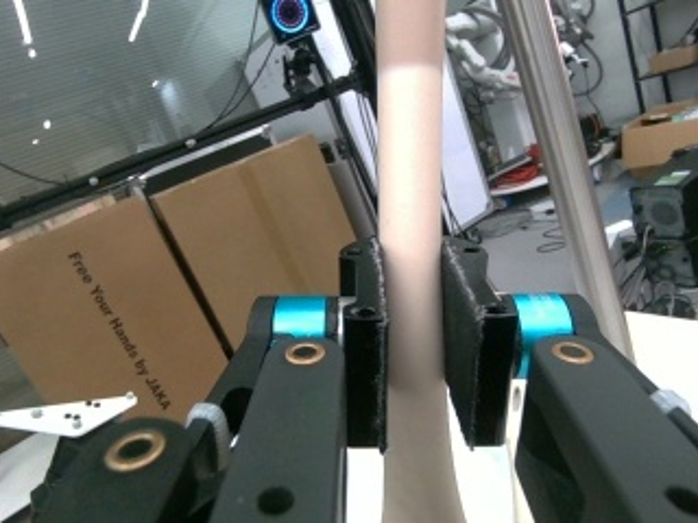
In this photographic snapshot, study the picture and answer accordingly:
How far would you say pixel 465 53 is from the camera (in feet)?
8.599

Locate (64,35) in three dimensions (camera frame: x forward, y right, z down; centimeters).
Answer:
(239.9, -143.6, -114.0)

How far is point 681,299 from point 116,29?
111.95 inches

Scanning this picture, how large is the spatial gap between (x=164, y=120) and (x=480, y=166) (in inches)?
71.50

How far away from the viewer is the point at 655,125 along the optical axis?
89.19 inches

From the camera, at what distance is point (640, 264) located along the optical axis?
63.00 inches

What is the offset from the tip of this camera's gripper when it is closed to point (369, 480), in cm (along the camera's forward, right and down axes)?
(29.5, 0.7, 18.1)

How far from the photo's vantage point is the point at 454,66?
8.659 feet

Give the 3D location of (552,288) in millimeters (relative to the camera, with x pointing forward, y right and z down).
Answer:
(1861, 812, 109)

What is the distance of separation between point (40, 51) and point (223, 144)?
111.0 centimetres

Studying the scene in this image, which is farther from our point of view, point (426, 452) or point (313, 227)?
point (313, 227)

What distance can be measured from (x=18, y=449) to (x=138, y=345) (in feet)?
3.184

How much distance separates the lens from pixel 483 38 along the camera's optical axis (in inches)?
107.18

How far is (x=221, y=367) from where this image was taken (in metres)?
2.015

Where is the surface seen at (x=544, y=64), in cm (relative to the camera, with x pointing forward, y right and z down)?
(19.8, 8.3, -8.4)

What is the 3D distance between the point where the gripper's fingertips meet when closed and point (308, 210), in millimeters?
2051

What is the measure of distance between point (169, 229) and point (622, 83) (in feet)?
9.000

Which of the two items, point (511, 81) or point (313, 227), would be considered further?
point (511, 81)

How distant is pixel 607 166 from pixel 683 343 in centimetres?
271.1

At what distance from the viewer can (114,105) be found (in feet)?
8.302

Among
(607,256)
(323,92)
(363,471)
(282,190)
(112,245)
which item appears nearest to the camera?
(607,256)

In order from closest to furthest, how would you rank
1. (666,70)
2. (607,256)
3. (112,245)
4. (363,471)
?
(607,256), (363,471), (112,245), (666,70)

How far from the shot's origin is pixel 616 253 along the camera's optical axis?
69.03 inches

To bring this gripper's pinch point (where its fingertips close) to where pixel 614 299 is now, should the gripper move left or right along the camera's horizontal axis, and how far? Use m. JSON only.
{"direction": "right", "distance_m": 0.119}

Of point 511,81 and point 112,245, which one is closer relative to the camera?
point 112,245

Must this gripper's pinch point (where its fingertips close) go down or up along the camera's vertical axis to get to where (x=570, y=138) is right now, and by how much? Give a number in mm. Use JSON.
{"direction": "up", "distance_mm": 63}

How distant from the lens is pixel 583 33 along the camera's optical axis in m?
2.782
